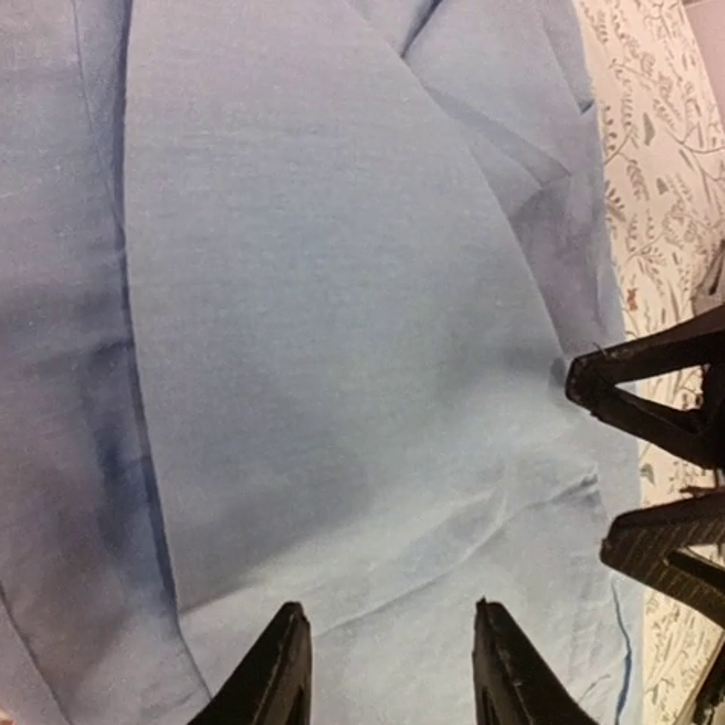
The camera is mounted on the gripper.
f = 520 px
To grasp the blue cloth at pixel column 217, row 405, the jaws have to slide left.
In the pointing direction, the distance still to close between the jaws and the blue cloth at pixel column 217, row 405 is 3 cm.
